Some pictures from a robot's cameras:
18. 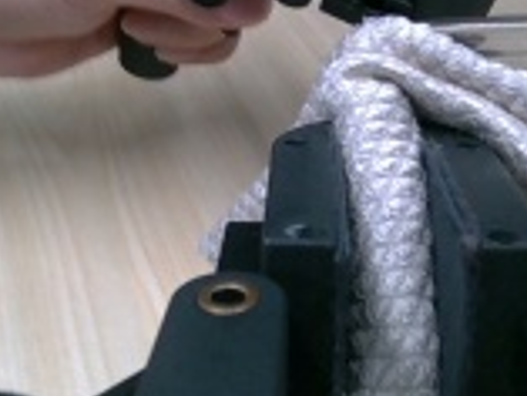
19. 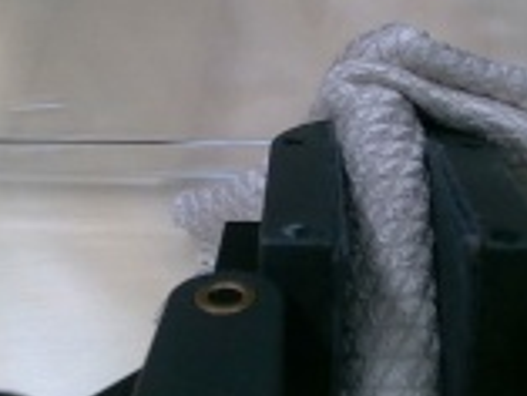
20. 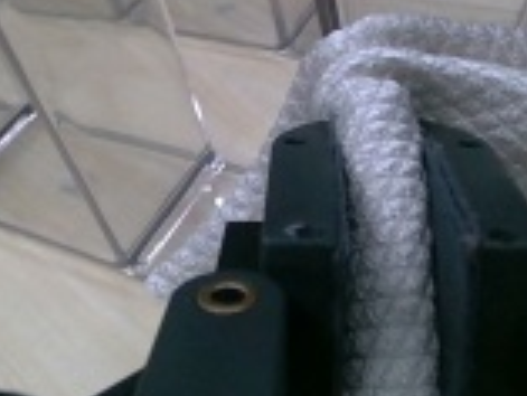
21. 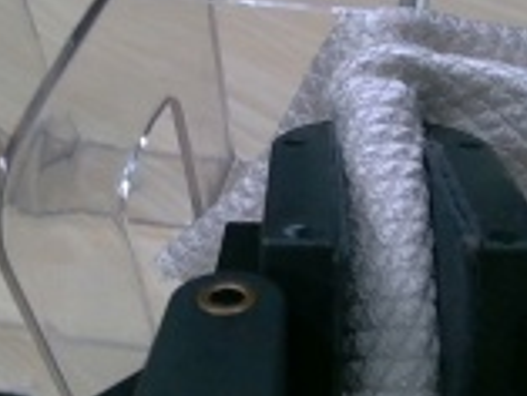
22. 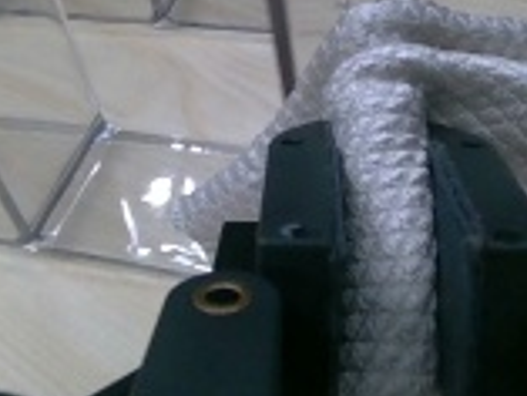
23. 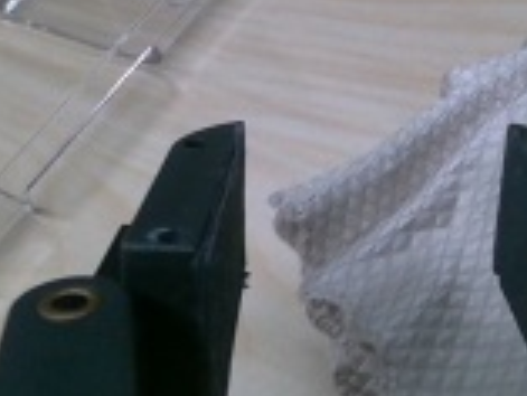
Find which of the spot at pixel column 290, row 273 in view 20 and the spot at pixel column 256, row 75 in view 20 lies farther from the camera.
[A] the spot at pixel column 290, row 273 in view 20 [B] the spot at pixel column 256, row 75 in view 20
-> [B] the spot at pixel column 256, row 75 in view 20
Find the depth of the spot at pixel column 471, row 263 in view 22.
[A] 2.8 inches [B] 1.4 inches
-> [A] 2.8 inches
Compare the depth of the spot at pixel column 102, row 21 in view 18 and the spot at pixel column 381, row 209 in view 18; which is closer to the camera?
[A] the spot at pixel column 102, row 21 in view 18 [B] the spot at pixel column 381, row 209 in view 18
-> [B] the spot at pixel column 381, row 209 in view 18
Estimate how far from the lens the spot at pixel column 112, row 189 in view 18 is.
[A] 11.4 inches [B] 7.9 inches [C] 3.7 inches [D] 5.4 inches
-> [A] 11.4 inches
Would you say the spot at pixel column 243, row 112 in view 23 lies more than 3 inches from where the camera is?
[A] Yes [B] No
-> [A] Yes
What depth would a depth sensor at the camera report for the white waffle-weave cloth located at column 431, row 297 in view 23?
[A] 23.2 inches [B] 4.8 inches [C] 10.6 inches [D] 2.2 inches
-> [B] 4.8 inches
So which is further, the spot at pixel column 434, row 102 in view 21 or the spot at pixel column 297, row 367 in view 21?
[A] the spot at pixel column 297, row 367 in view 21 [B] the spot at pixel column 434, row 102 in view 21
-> [B] the spot at pixel column 434, row 102 in view 21
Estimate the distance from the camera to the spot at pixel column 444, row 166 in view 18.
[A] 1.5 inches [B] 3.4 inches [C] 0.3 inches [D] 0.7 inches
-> [B] 3.4 inches
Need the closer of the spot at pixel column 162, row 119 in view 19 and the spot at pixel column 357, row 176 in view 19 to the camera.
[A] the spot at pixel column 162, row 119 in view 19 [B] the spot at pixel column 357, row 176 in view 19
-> [B] the spot at pixel column 357, row 176 in view 19
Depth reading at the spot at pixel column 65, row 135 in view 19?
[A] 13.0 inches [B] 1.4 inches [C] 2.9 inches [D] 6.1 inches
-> [D] 6.1 inches
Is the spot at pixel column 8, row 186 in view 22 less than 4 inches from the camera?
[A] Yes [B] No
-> [B] No
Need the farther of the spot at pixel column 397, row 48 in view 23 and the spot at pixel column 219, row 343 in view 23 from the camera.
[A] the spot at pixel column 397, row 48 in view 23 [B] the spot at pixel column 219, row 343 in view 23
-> [A] the spot at pixel column 397, row 48 in view 23
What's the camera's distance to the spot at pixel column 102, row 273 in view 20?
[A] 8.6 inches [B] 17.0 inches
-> [A] 8.6 inches
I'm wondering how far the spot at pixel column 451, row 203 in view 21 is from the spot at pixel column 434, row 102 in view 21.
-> 1.2 inches.
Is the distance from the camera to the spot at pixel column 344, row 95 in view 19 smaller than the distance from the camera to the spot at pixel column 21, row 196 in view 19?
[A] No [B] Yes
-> [B] Yes
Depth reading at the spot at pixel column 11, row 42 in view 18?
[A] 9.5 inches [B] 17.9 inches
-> [A] 9.5 inches
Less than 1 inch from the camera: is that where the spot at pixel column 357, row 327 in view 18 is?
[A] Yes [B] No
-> [B] No
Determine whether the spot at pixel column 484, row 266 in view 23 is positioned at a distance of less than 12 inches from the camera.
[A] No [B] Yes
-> [B] Yes
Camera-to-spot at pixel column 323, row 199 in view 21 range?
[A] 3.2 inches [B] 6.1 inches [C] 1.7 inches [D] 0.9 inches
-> [A] 3.2 inches
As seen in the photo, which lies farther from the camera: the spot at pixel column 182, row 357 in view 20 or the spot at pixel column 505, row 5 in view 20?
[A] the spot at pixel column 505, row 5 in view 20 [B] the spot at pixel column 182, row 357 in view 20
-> [A] the spot at pixel column 505, row 5 in view 20
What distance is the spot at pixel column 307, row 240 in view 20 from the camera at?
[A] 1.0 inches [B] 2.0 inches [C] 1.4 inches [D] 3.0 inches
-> [D] 3.0 inches
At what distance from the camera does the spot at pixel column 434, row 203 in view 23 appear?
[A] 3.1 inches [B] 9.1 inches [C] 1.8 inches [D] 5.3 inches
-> [D] 5.3 inches
